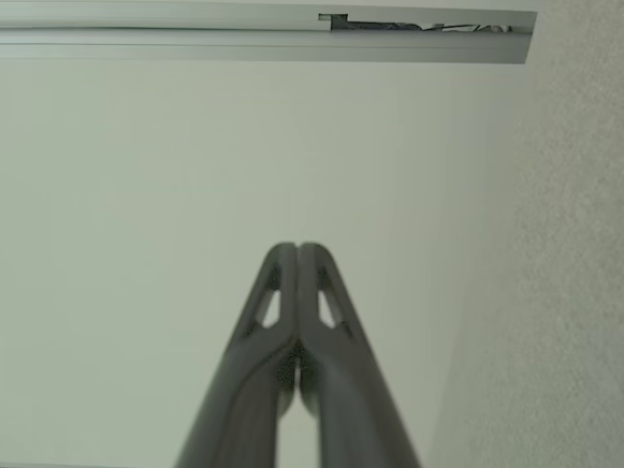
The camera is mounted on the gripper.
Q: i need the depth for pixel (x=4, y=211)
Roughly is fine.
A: I'd estimate 804 mm.
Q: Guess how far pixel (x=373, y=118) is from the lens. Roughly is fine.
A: That's 704 mm.
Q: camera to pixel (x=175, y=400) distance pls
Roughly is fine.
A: Estimated at 1094 mm.
